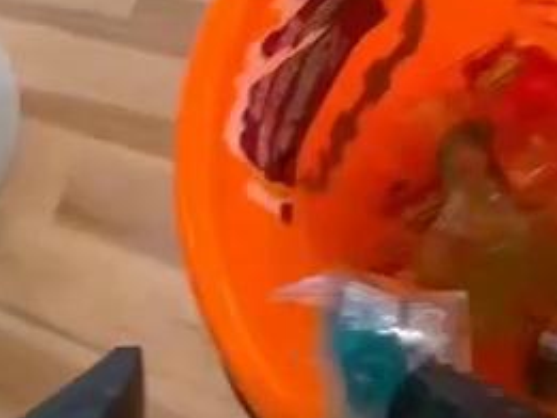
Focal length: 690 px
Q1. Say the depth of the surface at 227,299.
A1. The camera is 14.8 centimetres from the surface at 227,299.

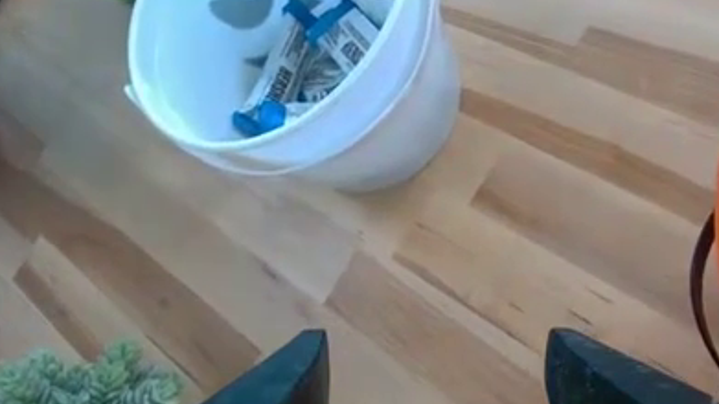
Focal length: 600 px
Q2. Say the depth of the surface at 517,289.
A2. The camera is 29.5 centimetres from the surface at 517,289.

